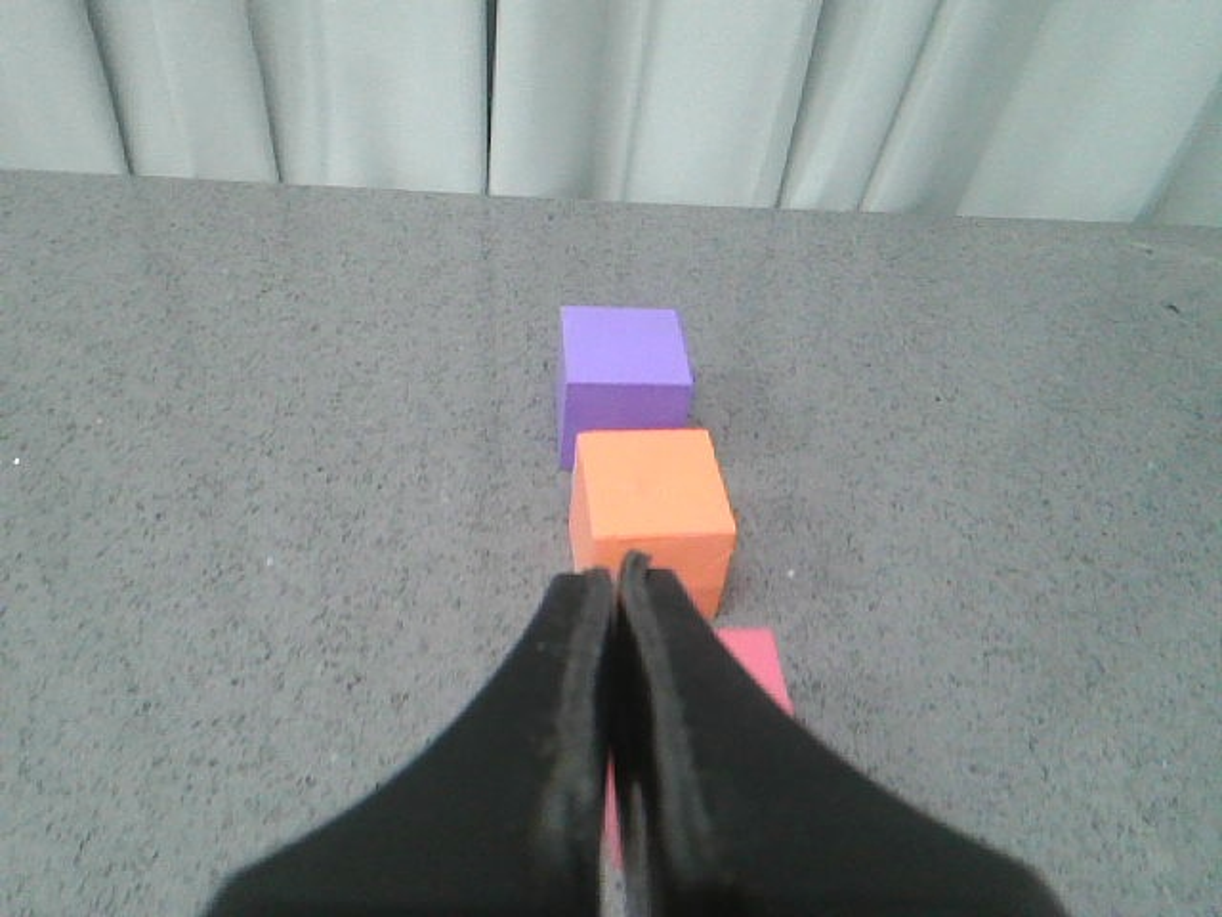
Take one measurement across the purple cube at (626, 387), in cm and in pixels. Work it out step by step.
Actual size: about 6.3 cm
Edges: (558, 387), (692, 387)
Apparent size = 692 - 558 = 134 px
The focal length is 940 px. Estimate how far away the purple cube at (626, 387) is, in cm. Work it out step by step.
Distance = focal length * actual size / apparent size = 940 * 6.3 / 134 = 44.2 cm
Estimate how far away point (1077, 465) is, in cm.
51.9
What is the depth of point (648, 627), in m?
0.095
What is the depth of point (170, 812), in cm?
33.7
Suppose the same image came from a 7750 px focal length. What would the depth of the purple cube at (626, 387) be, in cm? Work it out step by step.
Distance = focal length * actual size / apparent size = 7750 * 6.3 / 134 = 364.4 cm
